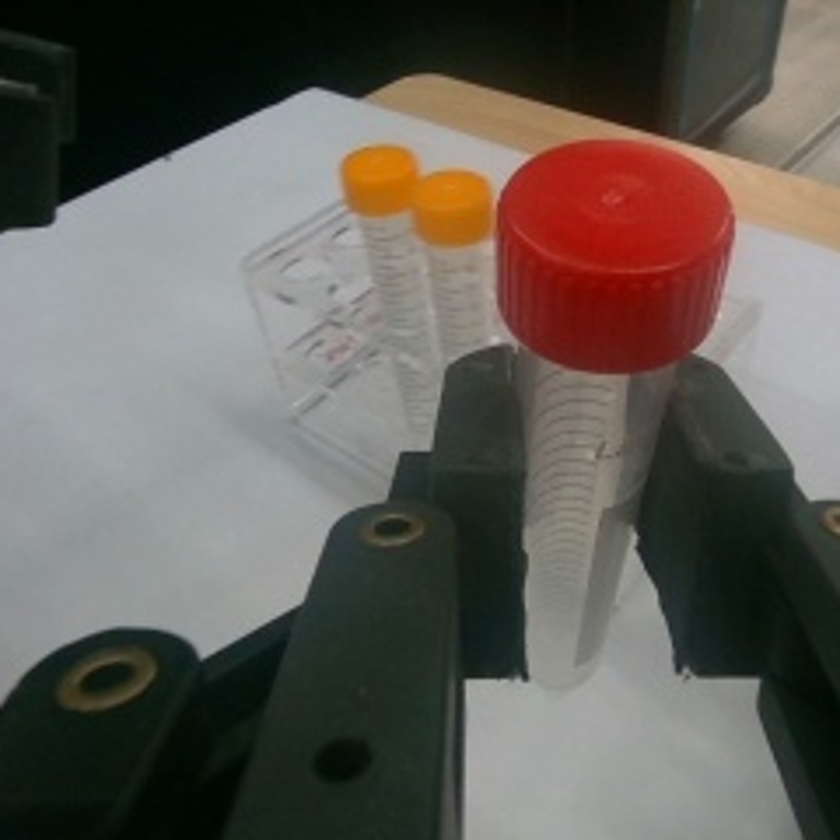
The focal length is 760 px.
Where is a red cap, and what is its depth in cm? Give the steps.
Pixel: (614, 225)
Edges: (616, 141), (616, 372)
Apparent size = 372 - 141 = 231 px
Actual size: about 2.1 cm
Distance = focal length * actual size / apparent size = 760 * 2.1 / 231 = 6.9 cm
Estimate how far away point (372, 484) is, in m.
0.281
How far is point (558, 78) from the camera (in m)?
1.383
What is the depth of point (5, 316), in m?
0.357
